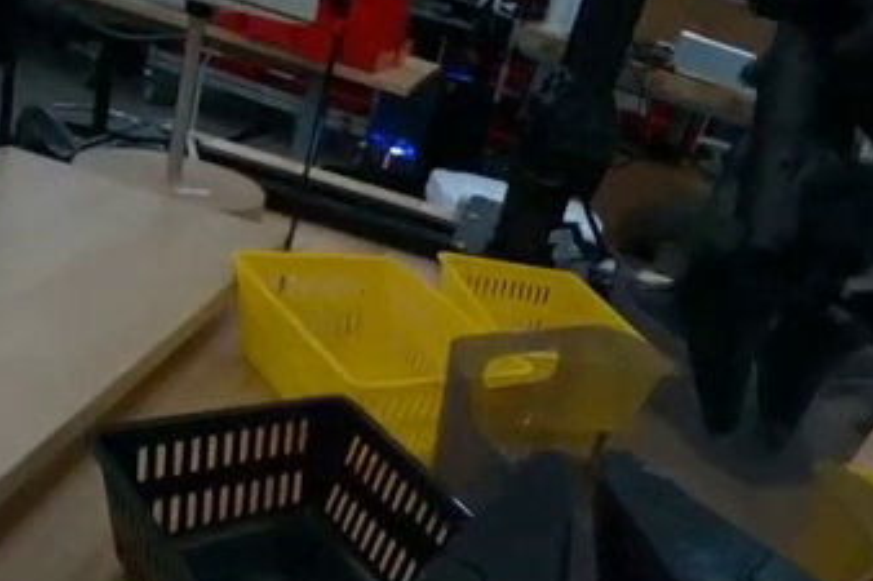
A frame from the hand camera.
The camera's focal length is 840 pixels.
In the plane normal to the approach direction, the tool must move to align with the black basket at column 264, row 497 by 12.4 cm left and 13.6 cm down.
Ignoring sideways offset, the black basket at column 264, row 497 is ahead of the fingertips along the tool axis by 23.3 cm.
